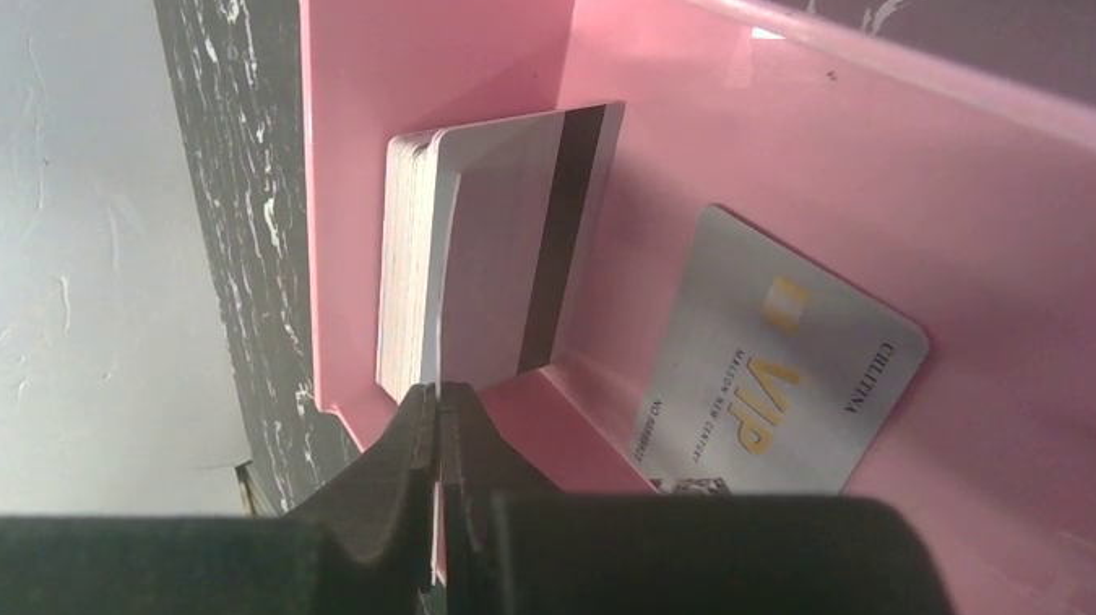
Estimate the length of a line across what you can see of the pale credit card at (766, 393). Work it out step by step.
Actual span ≈ 5.3 cm
Opposite edges: (666, 334), (864, 451)
Apparent span = √((864 − 666)² + (451 − 334)²) = 230 px
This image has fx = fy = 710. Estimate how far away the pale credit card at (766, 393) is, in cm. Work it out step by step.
Depth = focal length × actual span ÷ apparent span = 710 × 5.3 ÷ 230 = 16.4 cm
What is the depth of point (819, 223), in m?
0.14
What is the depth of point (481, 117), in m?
0.19
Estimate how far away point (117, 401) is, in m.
0.78
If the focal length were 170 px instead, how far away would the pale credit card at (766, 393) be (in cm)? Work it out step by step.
Depth = focal length × actual span ÷ apparent span = 170 × 5.3 ÷ 230 = 3.9 cm
